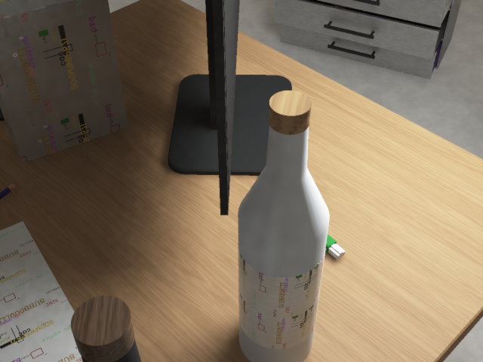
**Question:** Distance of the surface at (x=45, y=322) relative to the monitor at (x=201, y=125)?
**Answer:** 13.8 inches

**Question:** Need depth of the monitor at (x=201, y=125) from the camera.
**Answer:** 35.4 inches

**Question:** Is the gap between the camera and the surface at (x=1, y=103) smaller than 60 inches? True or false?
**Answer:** True

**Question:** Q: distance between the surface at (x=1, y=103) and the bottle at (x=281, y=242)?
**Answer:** 18.9 inches

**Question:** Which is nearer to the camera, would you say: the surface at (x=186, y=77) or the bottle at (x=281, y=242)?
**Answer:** The bottle at (x=281, y=242)

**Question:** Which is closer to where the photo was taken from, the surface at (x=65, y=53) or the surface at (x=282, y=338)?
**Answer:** The surface at (x=282, y=338)

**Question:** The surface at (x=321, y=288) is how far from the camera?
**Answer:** 27.9 inches

